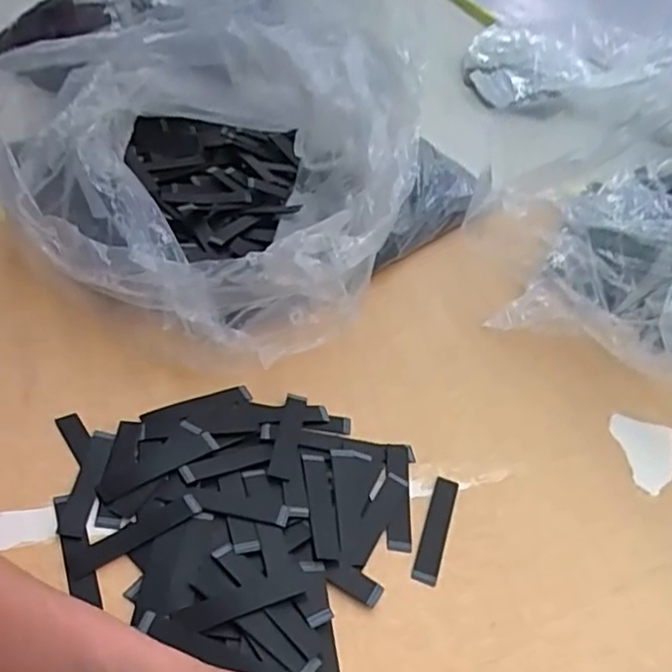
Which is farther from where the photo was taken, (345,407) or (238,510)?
(345,407)

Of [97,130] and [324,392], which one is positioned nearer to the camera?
[324,392]

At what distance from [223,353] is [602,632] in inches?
13.42

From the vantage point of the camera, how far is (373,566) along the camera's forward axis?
0.40 m

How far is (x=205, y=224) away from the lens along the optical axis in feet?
2.05

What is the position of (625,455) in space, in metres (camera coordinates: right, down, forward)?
(0.236, 0.102, 0.532)

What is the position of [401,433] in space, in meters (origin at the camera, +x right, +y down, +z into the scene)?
(0.051, 0.080, 0.503)

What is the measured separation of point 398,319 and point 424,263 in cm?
10.8

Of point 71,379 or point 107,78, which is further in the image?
point 107,78

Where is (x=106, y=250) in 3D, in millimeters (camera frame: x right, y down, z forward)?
(-177, -64, 479)

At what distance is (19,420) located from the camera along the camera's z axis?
441mm

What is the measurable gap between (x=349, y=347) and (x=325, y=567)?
0.21 metres

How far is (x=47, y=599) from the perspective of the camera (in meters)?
0.28

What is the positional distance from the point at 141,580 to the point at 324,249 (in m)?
0.26

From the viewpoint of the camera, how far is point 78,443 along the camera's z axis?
0.43 m

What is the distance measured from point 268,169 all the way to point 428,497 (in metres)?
0.43

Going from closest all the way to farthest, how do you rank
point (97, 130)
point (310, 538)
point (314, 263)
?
1. point (310, 538)
2. point (314, 263)
3. point (97, 130)

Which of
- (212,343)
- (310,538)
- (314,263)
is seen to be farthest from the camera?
(212,343)

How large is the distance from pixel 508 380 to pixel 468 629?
0.25m

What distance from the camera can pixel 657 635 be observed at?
1.328 ft

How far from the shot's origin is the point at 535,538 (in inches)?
17.72

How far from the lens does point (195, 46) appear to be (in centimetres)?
62.4

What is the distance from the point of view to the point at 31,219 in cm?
51.1
